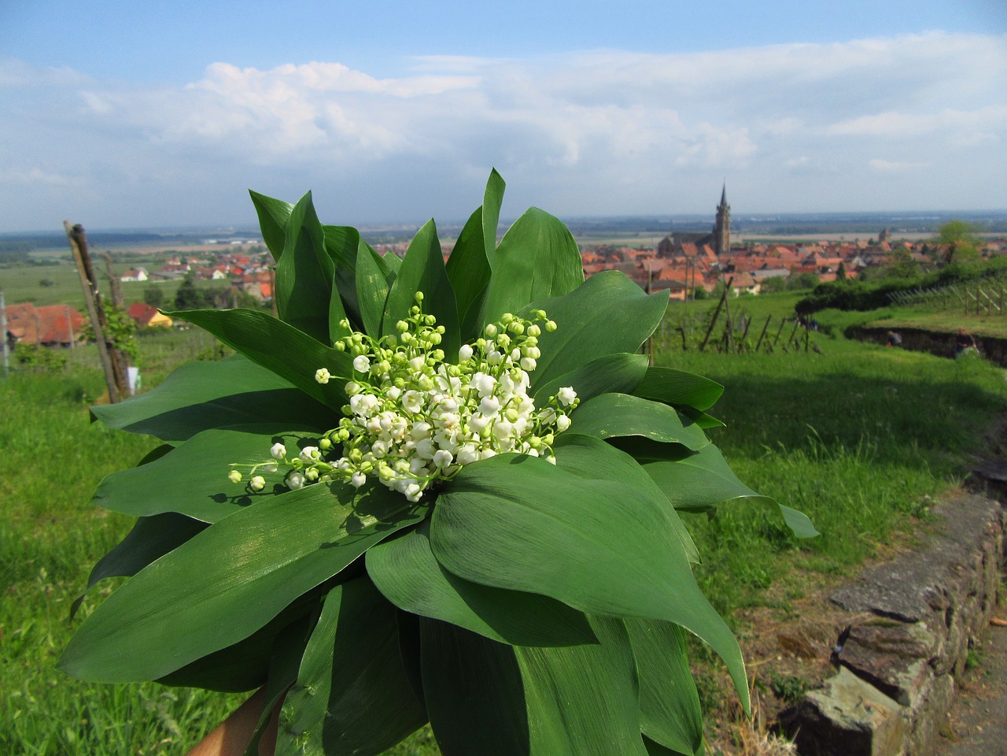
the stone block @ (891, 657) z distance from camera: 285 cm
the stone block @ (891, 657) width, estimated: 32 cm
